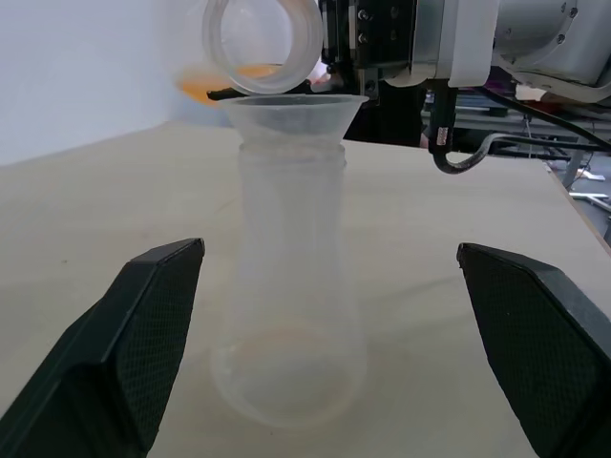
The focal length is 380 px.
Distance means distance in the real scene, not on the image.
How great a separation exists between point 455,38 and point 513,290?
133mm

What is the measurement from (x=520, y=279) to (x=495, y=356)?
19 mm

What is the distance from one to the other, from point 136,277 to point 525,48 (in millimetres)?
191

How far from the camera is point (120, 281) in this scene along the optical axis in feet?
0.225

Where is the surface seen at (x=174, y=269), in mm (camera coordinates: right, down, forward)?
(-27, 8, 79)

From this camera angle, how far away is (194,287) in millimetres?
94

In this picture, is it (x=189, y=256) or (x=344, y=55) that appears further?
(x=344, y=55)

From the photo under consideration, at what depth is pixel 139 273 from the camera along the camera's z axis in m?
0.071

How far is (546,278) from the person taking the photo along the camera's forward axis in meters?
0.071

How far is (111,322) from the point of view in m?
0.061

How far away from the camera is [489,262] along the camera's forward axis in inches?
3.44

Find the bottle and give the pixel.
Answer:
(291, 323)

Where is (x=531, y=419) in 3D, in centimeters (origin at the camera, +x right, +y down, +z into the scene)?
(4.3, 3.6, 6.9)

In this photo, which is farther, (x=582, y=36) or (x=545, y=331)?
(x=582, y=36)

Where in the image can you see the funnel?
[295, 112]

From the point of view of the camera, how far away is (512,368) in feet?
0.247

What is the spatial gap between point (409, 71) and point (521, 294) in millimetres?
138

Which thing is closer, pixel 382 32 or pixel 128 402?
pixel 128 402

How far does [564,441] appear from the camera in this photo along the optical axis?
0.203 ft
